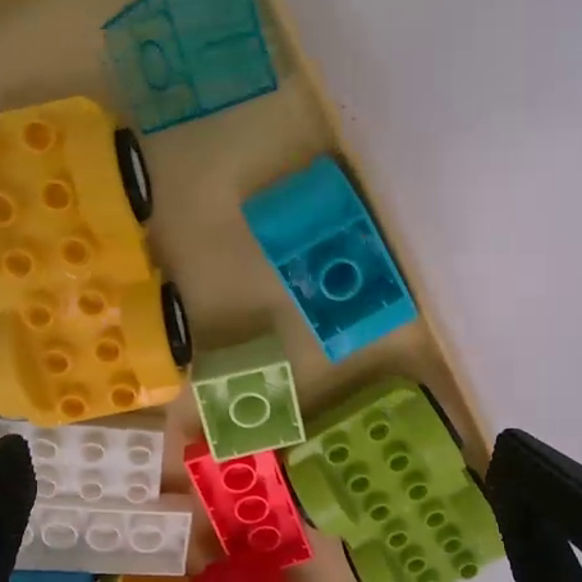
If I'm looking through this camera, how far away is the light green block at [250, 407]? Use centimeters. 16.9 centimeters
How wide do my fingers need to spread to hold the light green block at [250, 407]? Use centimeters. 3.2 centimeters
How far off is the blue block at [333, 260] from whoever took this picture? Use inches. 6.0 inches
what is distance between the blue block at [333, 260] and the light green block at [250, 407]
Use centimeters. 5.7 centimeters
